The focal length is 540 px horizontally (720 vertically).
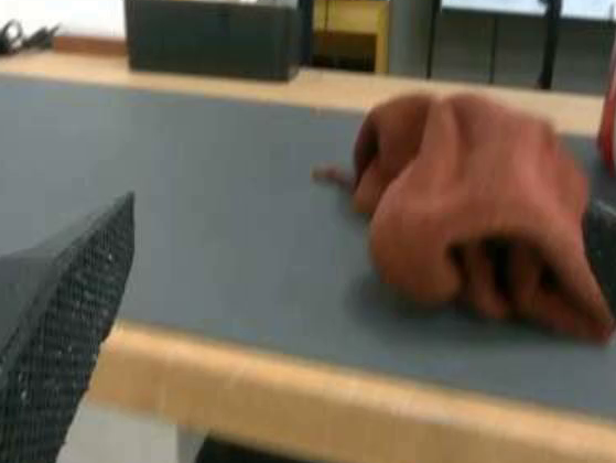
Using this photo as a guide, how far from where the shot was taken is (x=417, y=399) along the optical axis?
184mm

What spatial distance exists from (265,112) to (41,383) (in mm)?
460

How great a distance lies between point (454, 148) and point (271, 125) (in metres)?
0.278

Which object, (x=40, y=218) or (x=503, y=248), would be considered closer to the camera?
(x=503, y=248)

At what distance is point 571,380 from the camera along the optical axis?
193mm

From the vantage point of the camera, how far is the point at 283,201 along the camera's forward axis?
32.8 centimetres

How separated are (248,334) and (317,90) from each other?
0.471 m

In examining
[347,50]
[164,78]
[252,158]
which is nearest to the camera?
[252,158]

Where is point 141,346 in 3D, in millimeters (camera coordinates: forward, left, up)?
(204, 62, -32)

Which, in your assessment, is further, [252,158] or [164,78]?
[164,78]

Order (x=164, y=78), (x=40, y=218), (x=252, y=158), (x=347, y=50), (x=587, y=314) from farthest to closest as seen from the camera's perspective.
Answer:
(x=347, y=50) → (x=164, y=78) → (x=252, y=158) → (x=40, y=218) → (x=587, y=314)

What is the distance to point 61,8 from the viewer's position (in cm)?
88.5

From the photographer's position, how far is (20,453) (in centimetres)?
7.6

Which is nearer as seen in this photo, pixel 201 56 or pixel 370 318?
pixel 370 318

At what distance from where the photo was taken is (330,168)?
37.1 centimetres

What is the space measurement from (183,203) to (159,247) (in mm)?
54

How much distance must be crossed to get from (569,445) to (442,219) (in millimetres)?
67

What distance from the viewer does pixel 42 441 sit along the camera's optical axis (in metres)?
0.082

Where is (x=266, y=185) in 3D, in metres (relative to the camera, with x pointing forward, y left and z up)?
(0.350, 0.027, 0.023)

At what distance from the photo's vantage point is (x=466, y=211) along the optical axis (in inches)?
7.37

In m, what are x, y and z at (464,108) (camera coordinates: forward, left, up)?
(0.254, -0.075, 0.044)

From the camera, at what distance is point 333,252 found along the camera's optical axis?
271 mm

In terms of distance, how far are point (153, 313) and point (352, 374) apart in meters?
0.083
